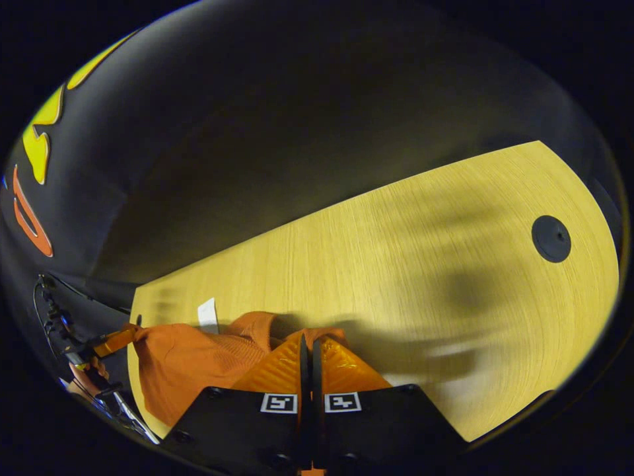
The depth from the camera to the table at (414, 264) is 18.3 cm.
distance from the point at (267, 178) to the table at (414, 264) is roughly 17.5 cm
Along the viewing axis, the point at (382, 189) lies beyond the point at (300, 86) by 12.2 cm.
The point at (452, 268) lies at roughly 16.1 cm from the camera.
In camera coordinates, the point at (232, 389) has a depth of 6.0 cm.
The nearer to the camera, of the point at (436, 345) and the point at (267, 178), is the point at (436, 345).
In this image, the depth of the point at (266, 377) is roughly 8.0 cm.
